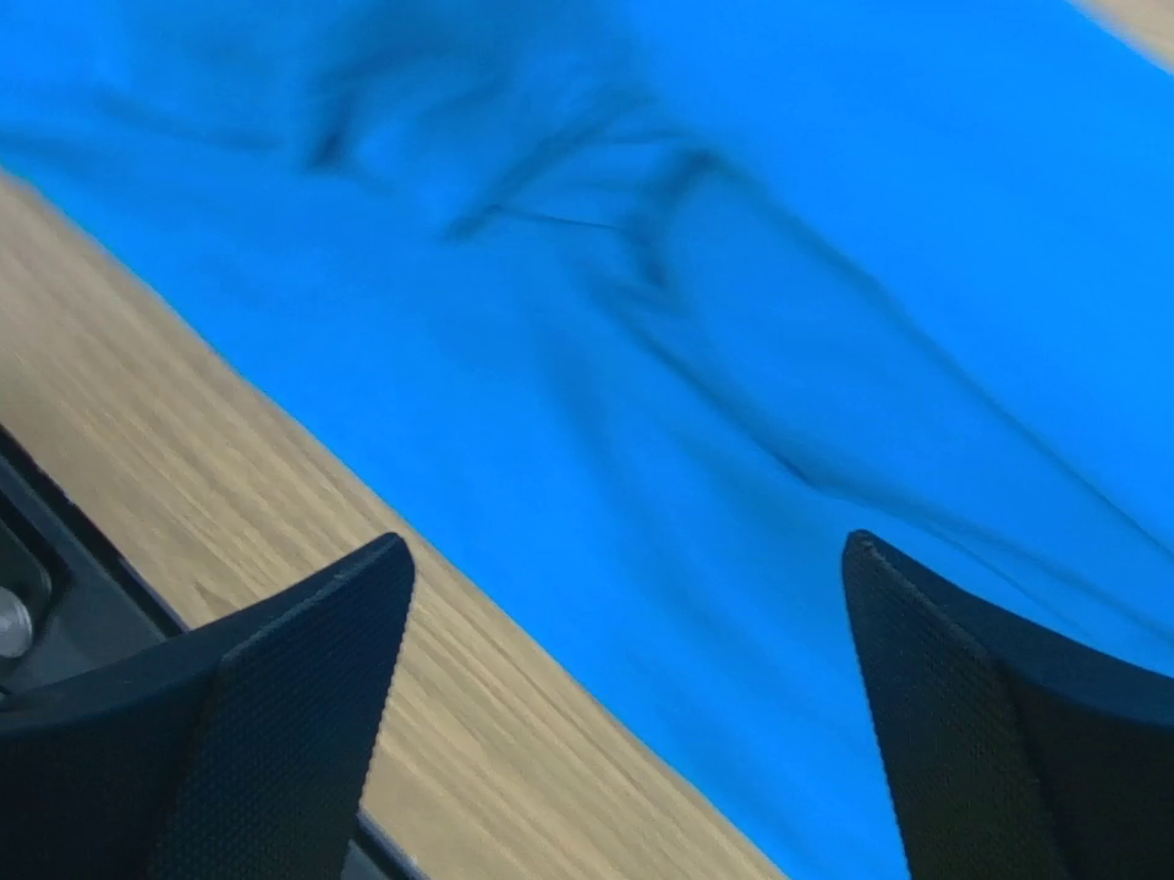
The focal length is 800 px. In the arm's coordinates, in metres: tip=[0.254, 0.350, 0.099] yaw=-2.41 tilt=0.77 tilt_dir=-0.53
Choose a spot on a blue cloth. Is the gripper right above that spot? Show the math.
Blue cloth: at (713, 282)
Spot straight below the gripper: (717, 477)
Error right in the picture ~ -0.001 m
Error up in the picture ~ 0.054 m
Picture right, in the arm's axes = (cos(yaw), sin(yaw)) = (cos(-2.41), sin(-2.41)) = (-0.744, -0.668)
Picture up, in the arm's axes = (-sin(yaw), cos(yaw)) = (0.668, -0.744)
Move = error right * picture right + error up * picture up = -0.001 * (-0.744, -0.668) + 0.054 * (0.668, -0.744) = (0.037, -0.040) m
Goal = tip + move = (0.254, 0.350) + (0.037, -0.040) = (0.291, 0.310) m
Length of the move = sqrt(0.037**2 + (-0.040)**2) = 0.054 m
Lined up (within 0.02 m)? 0.054 >= 0.02, so no
